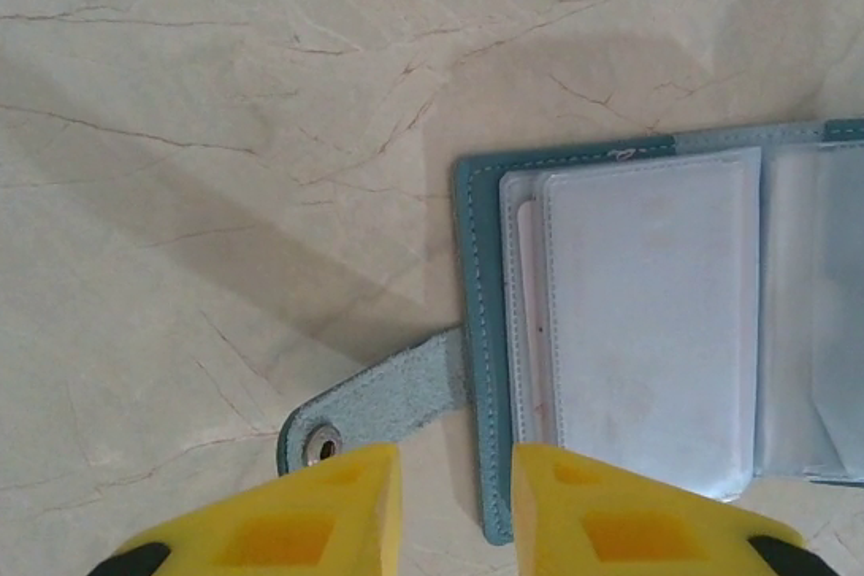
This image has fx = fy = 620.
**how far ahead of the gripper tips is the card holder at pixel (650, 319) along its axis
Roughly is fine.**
6cm

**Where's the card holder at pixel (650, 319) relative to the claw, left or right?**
right

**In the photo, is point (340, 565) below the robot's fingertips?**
yes

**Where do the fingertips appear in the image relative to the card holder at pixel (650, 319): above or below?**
below

